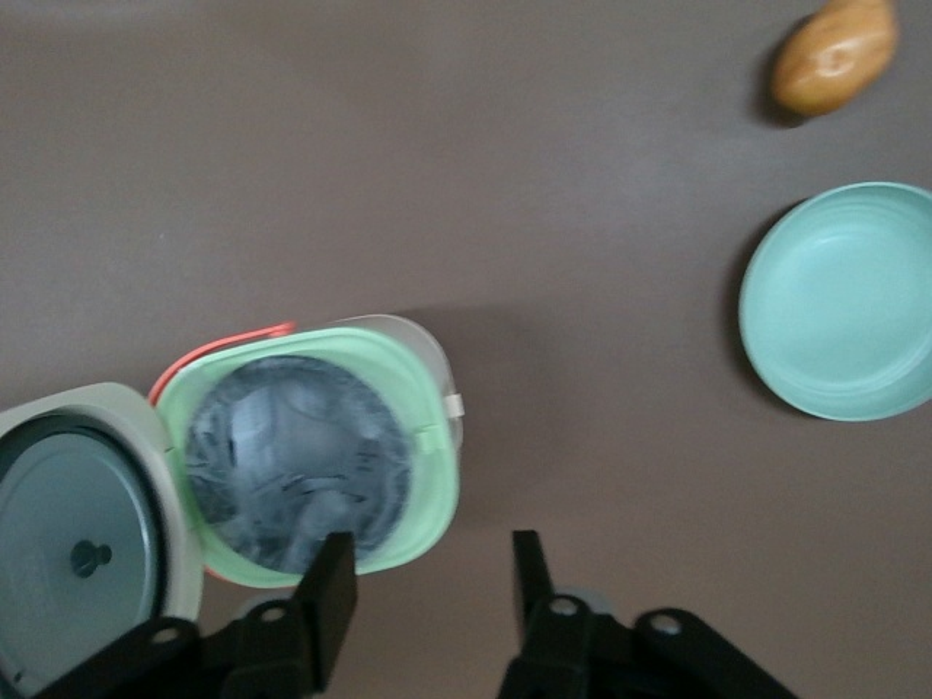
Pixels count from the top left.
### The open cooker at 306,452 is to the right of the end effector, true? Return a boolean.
false

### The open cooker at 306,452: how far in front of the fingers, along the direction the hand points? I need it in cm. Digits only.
18.1

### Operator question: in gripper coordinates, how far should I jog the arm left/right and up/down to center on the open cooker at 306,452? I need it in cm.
9.1 left / 3.1 down

